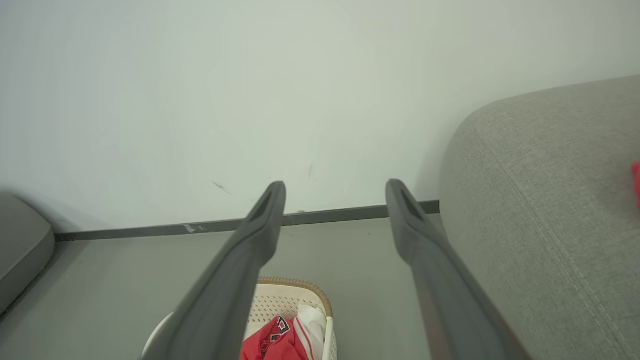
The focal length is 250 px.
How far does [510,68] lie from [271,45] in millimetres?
399

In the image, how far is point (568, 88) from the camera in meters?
0.339

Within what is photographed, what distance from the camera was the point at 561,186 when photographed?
0.223 meters

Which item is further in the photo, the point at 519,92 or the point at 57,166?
the point at 57,166

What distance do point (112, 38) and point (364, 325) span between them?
0.738 meters

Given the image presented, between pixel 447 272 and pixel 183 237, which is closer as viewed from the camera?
pixel 447 272

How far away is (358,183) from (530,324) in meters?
0.432

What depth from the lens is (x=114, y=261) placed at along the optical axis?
83.4 cm

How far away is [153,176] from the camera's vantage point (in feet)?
2.305

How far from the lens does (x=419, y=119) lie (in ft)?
1.595

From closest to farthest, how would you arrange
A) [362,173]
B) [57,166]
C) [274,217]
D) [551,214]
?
[274,217] < [551,214] < [362,173] < [57,166]

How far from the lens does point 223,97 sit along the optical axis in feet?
1.690

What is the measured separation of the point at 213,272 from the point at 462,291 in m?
0.065

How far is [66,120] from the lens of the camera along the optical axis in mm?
609

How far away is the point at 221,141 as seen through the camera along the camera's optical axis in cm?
59.0

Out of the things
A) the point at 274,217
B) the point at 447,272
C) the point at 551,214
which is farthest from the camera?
the point at 551,214

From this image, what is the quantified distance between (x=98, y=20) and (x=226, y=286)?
2.041 feet

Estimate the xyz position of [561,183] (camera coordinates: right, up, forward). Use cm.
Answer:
(22.3, -0.3, 22.5)

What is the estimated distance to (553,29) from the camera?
35.6 centimetres

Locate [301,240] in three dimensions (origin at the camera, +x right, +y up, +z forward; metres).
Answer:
(-0.051, -0.170, 0.712)

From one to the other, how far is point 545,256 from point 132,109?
0.741 metres

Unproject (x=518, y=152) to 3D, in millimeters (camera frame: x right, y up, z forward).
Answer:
(220, 30, 275)
